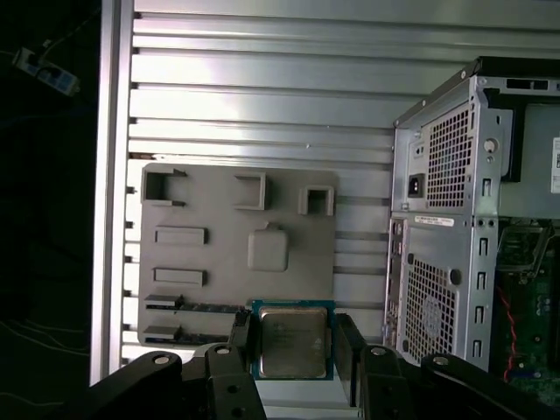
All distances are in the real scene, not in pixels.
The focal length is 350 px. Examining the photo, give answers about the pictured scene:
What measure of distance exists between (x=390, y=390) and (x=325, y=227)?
30.3cm

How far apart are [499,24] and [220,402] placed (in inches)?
18.70

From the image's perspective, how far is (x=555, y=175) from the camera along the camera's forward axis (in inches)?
9.21

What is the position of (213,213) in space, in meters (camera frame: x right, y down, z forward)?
(-0.073, -0.003, 0.389)

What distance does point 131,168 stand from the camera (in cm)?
39.7

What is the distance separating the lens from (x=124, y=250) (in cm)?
40.2

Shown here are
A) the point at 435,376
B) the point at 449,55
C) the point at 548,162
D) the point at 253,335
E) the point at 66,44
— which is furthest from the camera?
the point at 66,44

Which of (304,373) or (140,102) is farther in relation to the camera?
(140,102)

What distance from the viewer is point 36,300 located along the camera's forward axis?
1.26 m

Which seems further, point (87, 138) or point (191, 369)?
point (87, 138)

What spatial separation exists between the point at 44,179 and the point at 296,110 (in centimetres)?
121.2

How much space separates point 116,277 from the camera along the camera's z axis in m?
0.40

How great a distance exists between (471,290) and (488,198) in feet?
0.20

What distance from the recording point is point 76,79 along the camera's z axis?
122.3 centimetres

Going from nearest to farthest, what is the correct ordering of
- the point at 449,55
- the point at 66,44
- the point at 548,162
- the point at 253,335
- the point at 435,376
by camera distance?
the point at 435,376 → the point at 253,335 → the point at 548,162 → the point at 449,55 → the point at 66,44

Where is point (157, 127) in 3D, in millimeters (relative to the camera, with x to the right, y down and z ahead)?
(-138, -103, 396)

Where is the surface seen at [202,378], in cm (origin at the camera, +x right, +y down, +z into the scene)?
(-2.3, 4.9, 10.5)

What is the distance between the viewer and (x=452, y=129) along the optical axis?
0.28 metres

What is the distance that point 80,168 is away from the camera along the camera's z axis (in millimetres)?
1240

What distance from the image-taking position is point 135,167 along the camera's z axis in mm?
397

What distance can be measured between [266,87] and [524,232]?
323 millimetres

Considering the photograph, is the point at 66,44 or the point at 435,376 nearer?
the point at 435,376

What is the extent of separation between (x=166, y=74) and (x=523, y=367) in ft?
1.70
